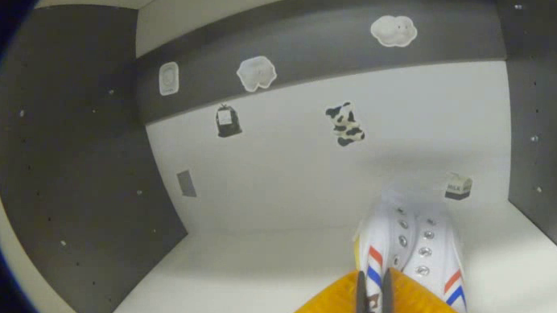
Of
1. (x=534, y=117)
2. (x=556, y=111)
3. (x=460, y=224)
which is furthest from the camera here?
(x=460, y=224)

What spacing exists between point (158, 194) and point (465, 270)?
0.420m

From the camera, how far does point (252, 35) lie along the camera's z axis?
28.3 cm

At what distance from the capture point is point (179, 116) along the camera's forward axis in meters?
0.345

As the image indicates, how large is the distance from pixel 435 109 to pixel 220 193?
308 millimetres

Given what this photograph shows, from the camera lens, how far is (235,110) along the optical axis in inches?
12.48

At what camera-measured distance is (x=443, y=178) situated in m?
0.259

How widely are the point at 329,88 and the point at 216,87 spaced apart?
14.4 cm

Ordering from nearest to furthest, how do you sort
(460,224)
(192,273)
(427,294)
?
1. (427,294)
2. (460,224)
3. (192,273)

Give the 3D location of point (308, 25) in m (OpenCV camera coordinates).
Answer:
(0.022, -0.168, 0.259)

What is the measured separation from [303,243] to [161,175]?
0.252m

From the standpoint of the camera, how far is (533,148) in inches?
6.57

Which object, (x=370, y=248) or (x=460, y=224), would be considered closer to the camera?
(x=370, y=248)

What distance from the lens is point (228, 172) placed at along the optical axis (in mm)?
349

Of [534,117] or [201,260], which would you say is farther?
[201,260]

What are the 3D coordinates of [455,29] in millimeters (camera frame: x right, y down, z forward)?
(178, -167, 202)

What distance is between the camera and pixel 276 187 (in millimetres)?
333

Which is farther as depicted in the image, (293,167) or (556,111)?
(293,167)

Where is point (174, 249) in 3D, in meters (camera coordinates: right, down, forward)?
(-0.181, 0.159, 0.372)

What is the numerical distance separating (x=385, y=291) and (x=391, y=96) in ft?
0.747

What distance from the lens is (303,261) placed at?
26.8cm

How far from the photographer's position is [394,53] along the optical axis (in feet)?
0.778

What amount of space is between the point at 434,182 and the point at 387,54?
0.182 m
